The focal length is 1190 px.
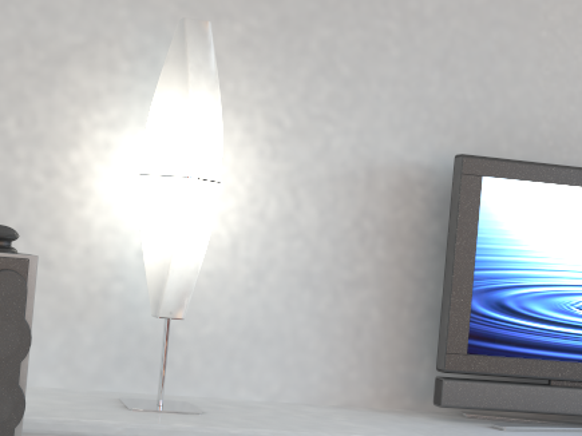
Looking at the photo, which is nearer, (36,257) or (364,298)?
(36,257)

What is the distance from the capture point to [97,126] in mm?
4004

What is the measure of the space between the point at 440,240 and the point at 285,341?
0.69m

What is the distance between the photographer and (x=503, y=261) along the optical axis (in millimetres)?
4164

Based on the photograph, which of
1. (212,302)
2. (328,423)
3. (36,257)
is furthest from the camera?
(212,302)

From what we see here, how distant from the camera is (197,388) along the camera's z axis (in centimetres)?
410

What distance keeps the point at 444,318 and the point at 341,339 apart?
0.38 m

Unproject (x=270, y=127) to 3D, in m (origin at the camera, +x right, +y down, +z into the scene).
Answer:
(-0.07, -0.32, 4.18)

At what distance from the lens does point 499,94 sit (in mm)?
4424

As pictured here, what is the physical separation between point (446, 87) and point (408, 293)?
2.49 feet

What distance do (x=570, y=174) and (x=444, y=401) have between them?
0.91 metres

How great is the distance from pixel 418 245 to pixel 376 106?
0.52m

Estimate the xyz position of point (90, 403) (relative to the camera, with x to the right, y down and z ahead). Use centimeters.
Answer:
(-63, 58, 369)

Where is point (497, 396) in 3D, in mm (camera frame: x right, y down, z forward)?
(707, 616, 4153)

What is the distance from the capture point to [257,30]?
417 centimetres

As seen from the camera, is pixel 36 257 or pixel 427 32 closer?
pixel 36 257

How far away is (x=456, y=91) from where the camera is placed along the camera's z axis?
14.4 ft

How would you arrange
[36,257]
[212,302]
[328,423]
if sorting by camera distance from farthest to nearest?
[212,302], [328,423], [36,257]

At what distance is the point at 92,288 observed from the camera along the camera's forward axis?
13.1 ft

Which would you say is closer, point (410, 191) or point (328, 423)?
point (328, 423)

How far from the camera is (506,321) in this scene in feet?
13.7

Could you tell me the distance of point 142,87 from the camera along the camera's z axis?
4049mm

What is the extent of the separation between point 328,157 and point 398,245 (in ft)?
1.35
